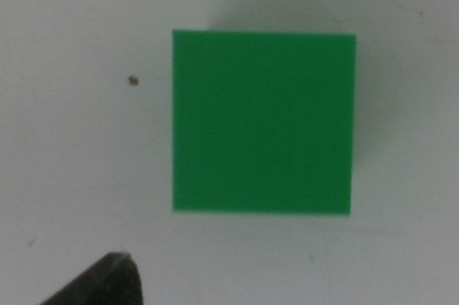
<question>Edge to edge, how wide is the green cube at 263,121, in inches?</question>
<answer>Close to 2.0 inches.</answer>
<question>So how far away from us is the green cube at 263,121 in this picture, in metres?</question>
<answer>Somewhere near 0.182 metres.</answer>
